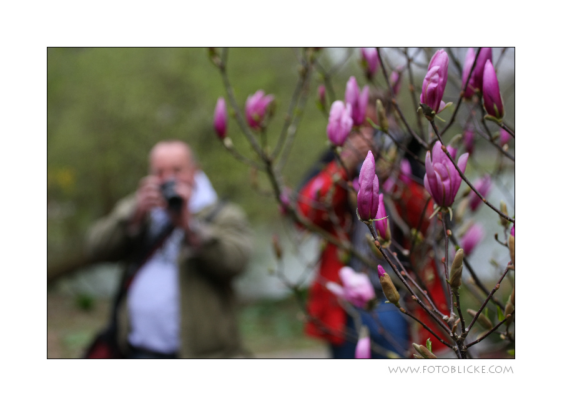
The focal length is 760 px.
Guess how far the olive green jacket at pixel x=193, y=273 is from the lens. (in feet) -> 9.9 feet.
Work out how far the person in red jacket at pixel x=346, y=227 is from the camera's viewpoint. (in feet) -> 7.5 feet.
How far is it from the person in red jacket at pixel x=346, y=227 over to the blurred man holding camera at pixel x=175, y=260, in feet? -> 3.1 feet.
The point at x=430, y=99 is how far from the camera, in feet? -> 5.7 feet.
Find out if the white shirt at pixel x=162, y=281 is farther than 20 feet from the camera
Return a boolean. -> False
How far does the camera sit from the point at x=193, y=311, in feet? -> 9.7 feet.
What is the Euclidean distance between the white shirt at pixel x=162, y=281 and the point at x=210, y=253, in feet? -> 0.7 feet.
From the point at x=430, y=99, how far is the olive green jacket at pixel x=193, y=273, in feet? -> 5.1 feet.
